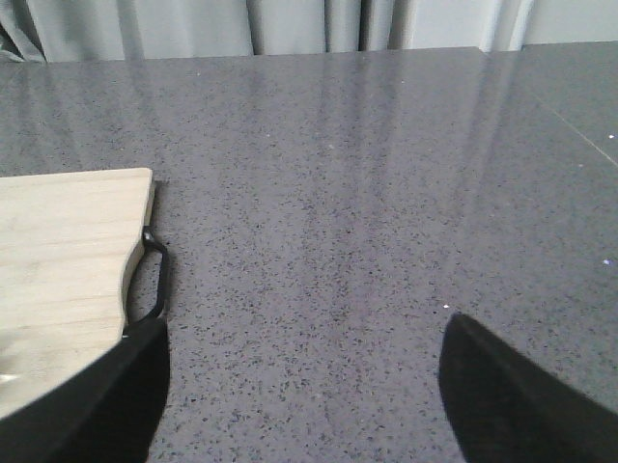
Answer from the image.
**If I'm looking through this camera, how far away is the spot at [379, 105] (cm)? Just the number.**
59.7

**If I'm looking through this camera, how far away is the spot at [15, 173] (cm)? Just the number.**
46.4

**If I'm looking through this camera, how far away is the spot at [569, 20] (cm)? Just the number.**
74.5

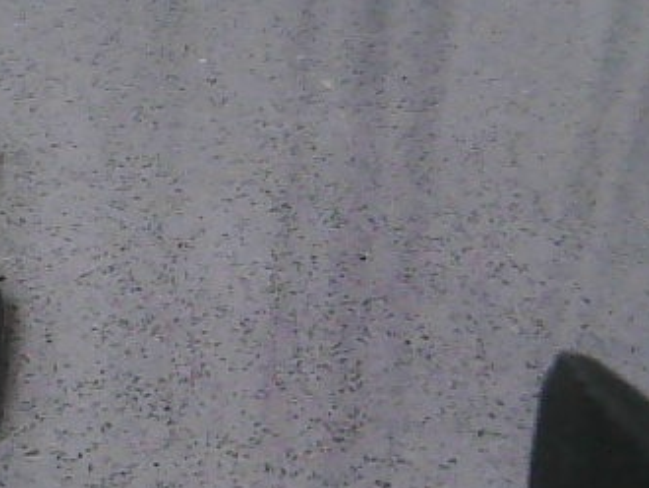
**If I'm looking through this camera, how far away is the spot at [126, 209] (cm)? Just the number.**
43.0

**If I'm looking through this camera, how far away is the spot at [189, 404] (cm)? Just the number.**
34.9

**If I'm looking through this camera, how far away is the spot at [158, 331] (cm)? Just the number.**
37.4

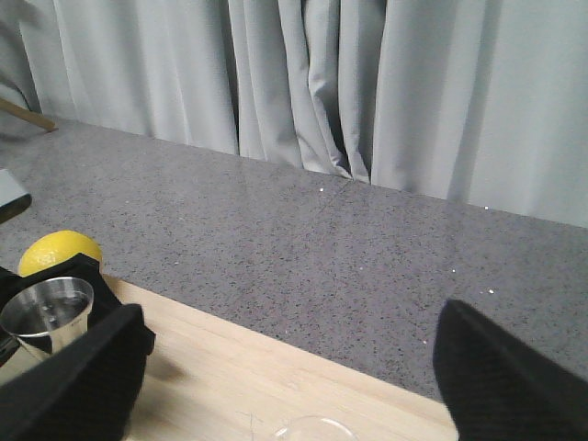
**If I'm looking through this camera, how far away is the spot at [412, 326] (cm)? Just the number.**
40.7

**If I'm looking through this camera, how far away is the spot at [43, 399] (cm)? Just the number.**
7.2

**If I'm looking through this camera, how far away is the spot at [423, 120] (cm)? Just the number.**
58.8

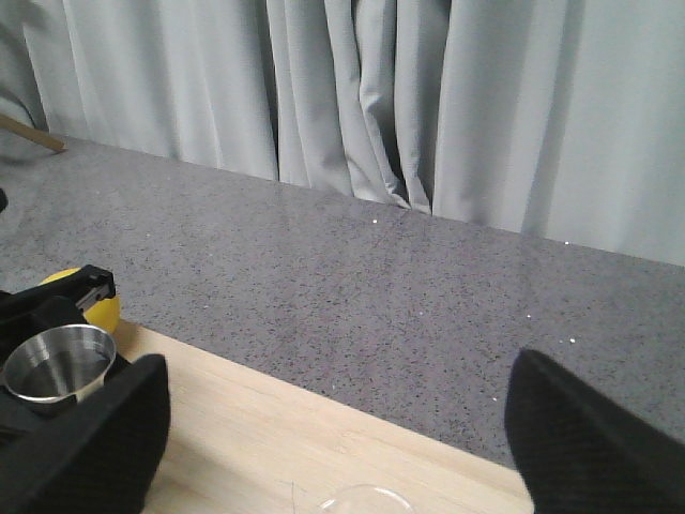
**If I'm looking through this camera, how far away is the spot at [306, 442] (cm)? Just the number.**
34.0

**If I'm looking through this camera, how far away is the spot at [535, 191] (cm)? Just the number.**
60.0

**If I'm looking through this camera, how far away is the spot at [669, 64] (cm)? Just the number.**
46.6

